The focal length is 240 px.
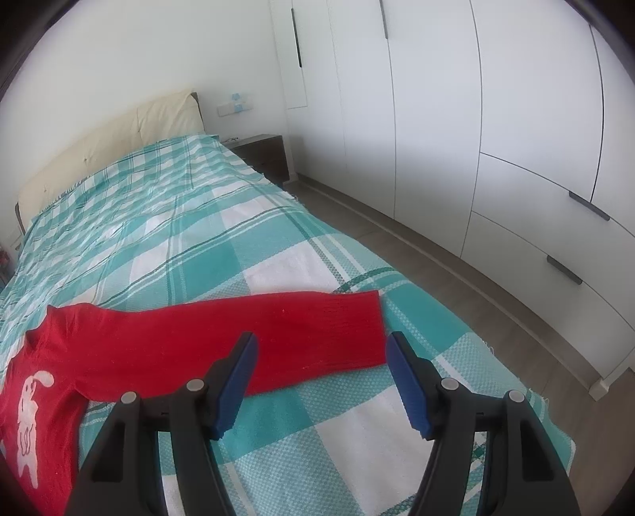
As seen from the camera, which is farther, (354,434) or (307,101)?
(307,101)

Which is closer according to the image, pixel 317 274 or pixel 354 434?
pixel 354 434

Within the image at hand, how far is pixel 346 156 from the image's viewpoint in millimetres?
1207

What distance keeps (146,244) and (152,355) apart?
264mm

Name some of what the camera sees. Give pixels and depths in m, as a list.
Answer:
- checked bedspread [222, 254]: 0.279 m

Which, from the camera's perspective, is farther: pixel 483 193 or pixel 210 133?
pixel 210 133

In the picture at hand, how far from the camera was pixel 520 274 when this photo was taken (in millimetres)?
598

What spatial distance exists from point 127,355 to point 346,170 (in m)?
1.315

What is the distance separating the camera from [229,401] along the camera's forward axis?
0.076 metres

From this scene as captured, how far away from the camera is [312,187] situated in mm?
1682

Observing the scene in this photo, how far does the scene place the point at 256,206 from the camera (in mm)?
351

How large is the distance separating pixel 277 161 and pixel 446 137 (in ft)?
3.544

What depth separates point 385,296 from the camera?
0.668ft

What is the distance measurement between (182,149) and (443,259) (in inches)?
55.43

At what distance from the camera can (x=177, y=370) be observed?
17.6cm

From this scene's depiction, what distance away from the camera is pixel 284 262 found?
0.249 metres

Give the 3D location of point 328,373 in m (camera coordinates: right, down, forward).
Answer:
(0.006, 0.073, 0.167)

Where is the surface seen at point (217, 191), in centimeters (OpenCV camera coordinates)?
(-22.3, -17.7, 47.7)
